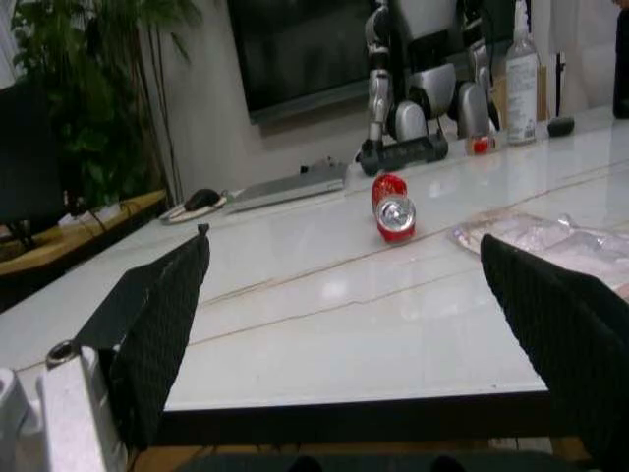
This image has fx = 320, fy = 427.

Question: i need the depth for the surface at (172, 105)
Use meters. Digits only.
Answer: 2.74

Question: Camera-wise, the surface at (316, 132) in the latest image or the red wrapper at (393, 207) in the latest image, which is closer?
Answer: red wrapper at (393, 207) in the latest image

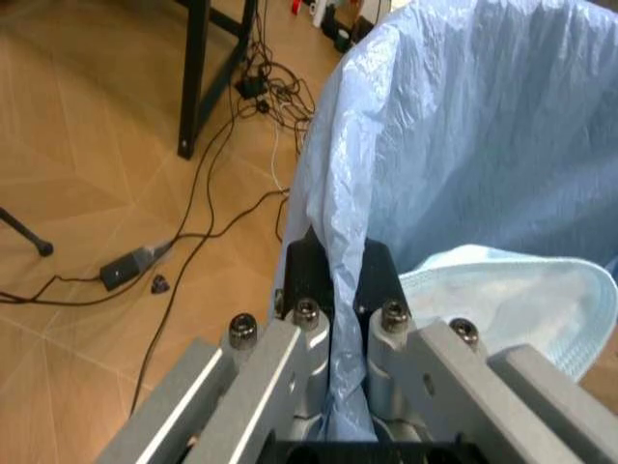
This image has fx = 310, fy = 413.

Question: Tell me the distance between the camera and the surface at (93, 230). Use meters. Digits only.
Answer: 0.97

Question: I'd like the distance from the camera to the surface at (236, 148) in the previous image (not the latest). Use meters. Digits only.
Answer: 2.73

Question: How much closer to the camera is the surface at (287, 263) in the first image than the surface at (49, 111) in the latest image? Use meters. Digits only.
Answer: 0.66

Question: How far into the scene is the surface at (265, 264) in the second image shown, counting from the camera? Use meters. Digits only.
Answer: 1.15

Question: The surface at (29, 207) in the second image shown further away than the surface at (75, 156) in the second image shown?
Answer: nope

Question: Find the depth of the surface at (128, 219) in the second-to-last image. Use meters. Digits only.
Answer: 1.52

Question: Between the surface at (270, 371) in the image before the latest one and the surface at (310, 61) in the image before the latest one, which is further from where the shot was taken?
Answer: surface at (310, 61) in the image before the latest one

